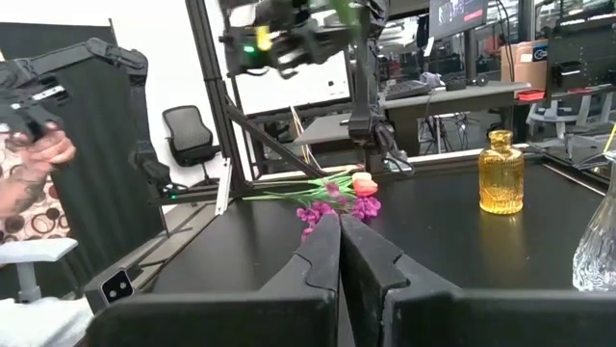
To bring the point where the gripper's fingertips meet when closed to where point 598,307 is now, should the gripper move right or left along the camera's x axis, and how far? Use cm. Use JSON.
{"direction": "right", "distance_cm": 2.2}

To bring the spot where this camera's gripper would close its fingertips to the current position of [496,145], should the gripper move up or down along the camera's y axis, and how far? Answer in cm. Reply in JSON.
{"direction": "up", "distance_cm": 6.7}

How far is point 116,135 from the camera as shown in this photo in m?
2.38

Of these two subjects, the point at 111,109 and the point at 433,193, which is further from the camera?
the point at 111,109

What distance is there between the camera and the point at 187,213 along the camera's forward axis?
2.645ft

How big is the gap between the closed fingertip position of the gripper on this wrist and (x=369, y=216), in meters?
0.49

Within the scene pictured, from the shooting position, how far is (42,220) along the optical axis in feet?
6.16

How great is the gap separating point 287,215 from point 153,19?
10.473 ft

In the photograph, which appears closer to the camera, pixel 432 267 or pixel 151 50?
pixel 432 267

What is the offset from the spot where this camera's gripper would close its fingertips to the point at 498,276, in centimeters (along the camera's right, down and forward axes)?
(20.9, 10.2, 26.4)

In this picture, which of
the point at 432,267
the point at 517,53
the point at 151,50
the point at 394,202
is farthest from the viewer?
the point at 151,50

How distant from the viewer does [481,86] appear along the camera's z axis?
115.1 cm

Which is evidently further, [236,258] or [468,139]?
[468,139]

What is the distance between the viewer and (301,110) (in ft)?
11.38

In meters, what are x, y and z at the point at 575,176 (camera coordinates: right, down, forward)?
(0.500, 0.003, 0.597)

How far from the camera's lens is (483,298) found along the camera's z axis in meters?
0.04

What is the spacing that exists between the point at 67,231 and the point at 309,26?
2.30 metres

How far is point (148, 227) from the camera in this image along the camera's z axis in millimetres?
2603

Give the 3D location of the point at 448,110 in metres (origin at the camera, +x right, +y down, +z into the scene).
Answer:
(0.448, -0.218, 1.050)

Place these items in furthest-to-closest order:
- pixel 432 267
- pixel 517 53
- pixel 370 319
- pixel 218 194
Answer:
pixel 517 53
pixel 218 194
pixel 432 267
pixel 370 319

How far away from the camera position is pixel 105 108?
2309mm

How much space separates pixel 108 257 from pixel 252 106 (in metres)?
2.04

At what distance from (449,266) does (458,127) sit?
10.087 ft

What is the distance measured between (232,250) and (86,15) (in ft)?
9.01

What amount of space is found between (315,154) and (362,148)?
0.45 m

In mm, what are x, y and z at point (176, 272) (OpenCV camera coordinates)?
(-226, 159, 512)

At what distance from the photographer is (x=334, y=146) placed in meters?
1.15
